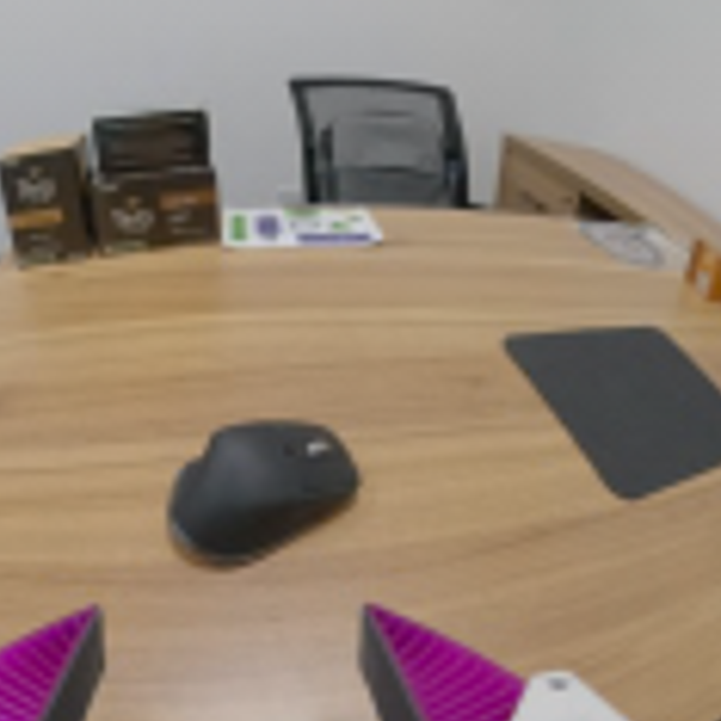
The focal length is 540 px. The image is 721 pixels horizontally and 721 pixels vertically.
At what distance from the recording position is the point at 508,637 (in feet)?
0.857

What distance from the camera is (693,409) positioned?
457 mm

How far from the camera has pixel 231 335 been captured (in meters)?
0.468

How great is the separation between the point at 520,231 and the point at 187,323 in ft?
1.735

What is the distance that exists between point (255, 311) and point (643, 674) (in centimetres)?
44.2

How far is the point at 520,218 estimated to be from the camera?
830mm

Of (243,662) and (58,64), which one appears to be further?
(58,64)

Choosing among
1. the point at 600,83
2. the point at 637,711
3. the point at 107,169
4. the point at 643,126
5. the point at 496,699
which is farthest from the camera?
the point at 600,83

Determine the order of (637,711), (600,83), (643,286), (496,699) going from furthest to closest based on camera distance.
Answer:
(600,83), (643,286), (637,711), (496,699)

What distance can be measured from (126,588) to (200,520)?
58mm

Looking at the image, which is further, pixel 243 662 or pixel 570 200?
pixel 570 200

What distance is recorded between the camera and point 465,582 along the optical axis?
290 mm

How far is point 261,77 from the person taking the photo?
1.578 meters

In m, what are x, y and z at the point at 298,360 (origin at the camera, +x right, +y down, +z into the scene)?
(-0.050, 0.000, 0.447)

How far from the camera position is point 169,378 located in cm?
41.0

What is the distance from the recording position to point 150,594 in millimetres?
256

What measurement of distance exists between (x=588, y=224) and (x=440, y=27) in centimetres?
116.7

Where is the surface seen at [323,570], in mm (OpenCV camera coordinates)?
(-17, 116, 286)

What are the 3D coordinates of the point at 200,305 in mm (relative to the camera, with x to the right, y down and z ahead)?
(-154, -56, 509)

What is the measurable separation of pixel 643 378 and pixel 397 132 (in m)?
0.836

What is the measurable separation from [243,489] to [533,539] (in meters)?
0.186

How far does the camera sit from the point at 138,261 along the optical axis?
583 millimetres

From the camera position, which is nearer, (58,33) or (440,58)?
(58,33)
